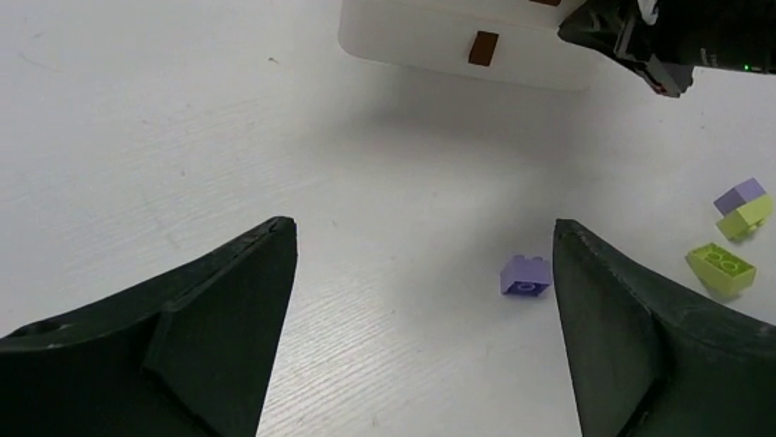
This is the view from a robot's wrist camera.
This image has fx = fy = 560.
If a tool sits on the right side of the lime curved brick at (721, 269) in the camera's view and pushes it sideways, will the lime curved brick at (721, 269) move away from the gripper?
No.

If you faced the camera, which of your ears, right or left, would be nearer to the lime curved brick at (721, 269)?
Left.

